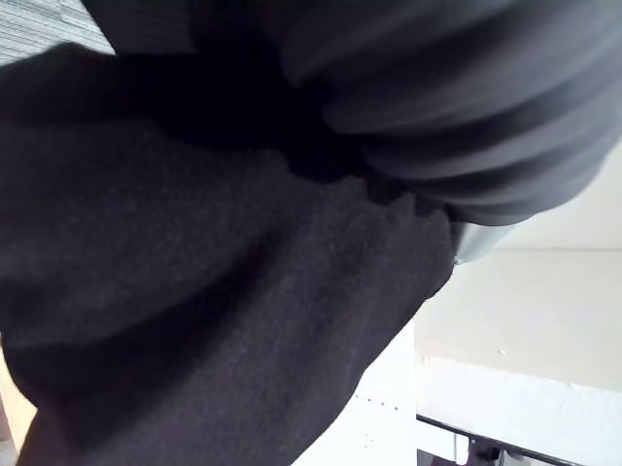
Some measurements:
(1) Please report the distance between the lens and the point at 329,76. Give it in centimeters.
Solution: about 5.7 cm
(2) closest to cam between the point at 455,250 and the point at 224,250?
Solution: the point at 224,250
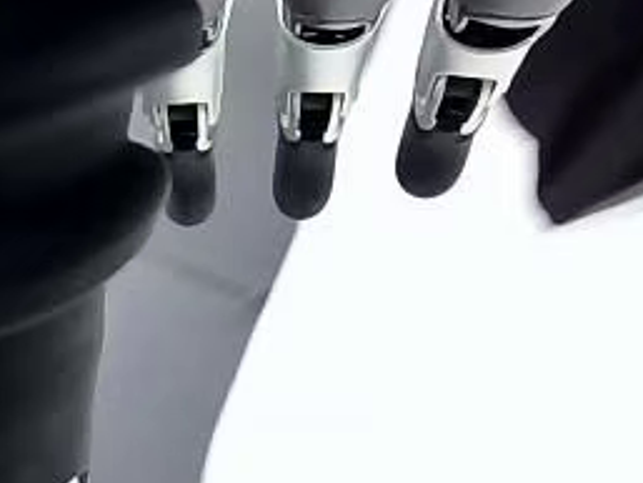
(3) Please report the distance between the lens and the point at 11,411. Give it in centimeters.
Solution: about 5.7 cm
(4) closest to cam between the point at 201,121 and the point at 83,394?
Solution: the point at 83,394
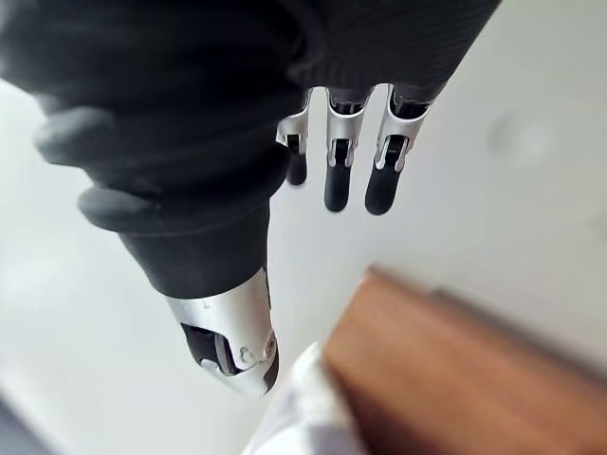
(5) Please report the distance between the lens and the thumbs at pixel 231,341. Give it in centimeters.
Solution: about 8.2 cm
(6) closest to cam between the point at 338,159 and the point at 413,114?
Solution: the point at 413,114
